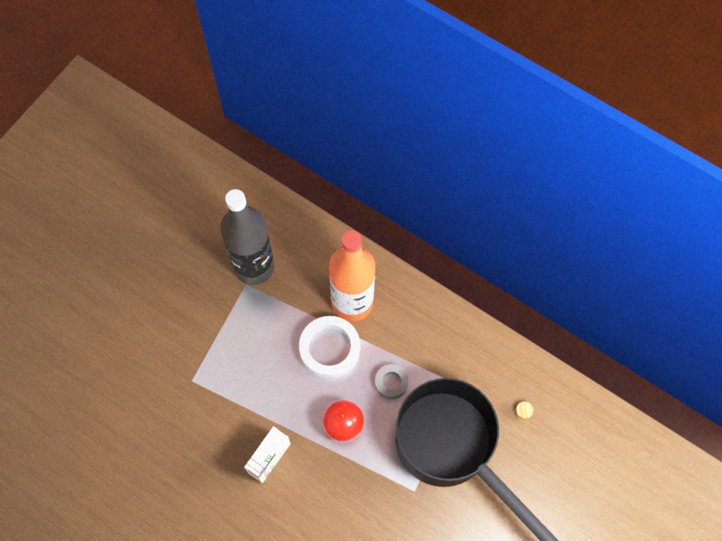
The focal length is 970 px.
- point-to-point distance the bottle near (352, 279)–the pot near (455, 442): 35 cm.
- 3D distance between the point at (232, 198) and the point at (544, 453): 69 cm.
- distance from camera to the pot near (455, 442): 167 cm.
